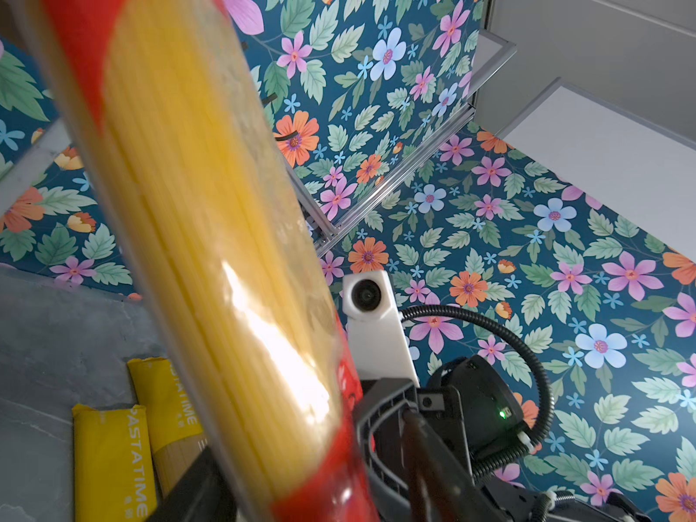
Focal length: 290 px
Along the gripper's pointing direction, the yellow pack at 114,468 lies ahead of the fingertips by 5.6 inches.
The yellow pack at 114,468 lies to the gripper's left.
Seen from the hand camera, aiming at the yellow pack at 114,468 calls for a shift down.
